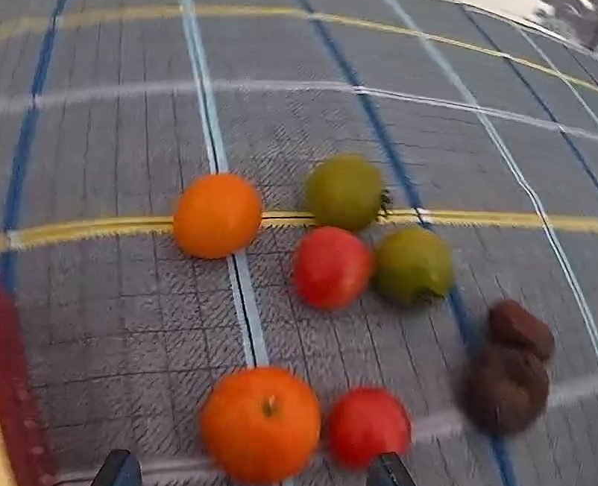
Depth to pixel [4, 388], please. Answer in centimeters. The camera is separated from pixel [4, 388] by 11.6 centimeters.
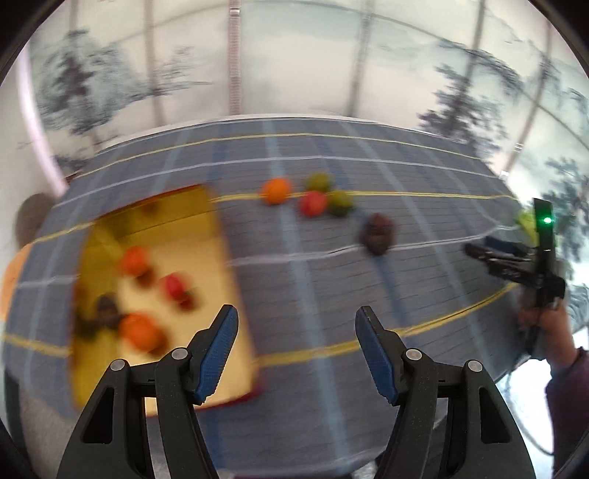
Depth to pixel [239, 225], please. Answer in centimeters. The camera is separated from pixel [239, 225] by 28.5 centimeters.
